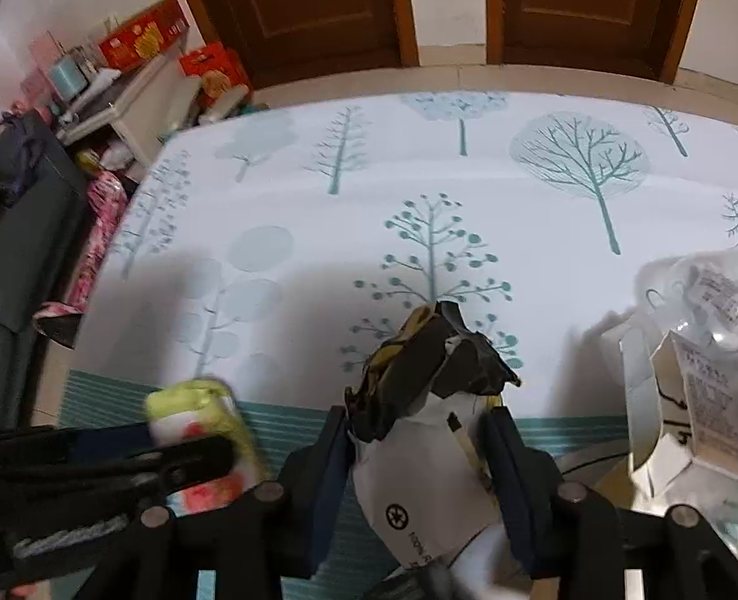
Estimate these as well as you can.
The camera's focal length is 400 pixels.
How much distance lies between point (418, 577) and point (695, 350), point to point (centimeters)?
The distance from point (418, 577) to point (695, 350) is 13.5 centimeters.
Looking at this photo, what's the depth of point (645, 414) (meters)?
Seen from the camera, point (645, 414) lies at a depth of 0.098 meters.
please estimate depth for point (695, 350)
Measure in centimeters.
From where the picture was taken, point (695, 350) is about 11.6 centimeters away.
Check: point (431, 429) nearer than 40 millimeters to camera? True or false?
False
